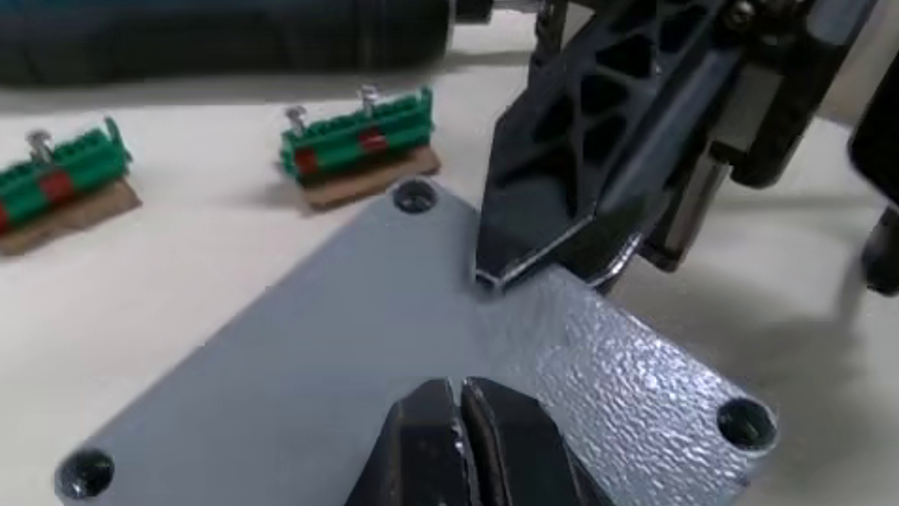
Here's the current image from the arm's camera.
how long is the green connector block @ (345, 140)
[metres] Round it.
0.05m
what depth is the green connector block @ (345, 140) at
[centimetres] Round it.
21cm
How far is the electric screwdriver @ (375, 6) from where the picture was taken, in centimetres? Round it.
23cm
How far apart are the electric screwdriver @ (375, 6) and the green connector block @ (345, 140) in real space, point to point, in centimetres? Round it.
5cm
